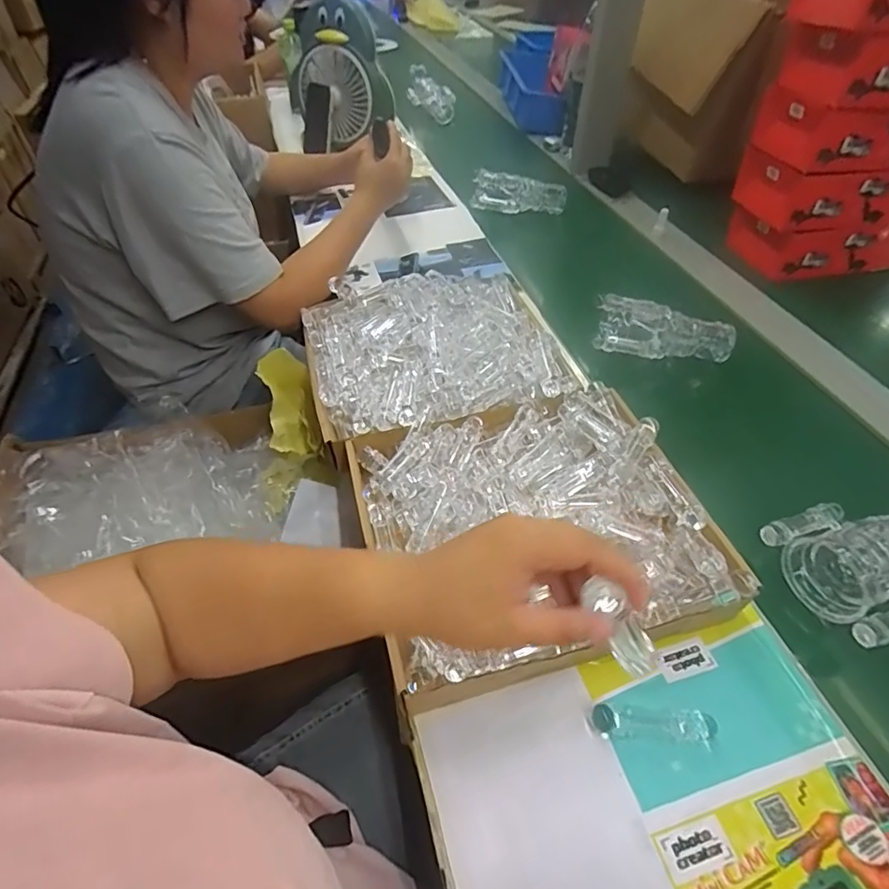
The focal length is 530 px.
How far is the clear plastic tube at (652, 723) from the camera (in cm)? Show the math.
Opposite edges: (587, 719), (717, 729)
Physical span ≈ 10.3 cm
Apparent span = √((717 - 587)² + (729 - 719)²) = 130 px
Distance = focal length · physical span / apparent span = 530 · 10.3 / 130 = 42.0 cm
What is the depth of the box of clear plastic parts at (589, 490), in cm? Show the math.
Opposite edges: (393, 675), (747, 565)
Physical span ≈ 36.0 cm
Apparent span = √((747 - 393)² + (675 - 565)²) = 371 px
Distance = focal length · physical span / apparent span = 530 · 36.0 / 371 = 51.4 cm
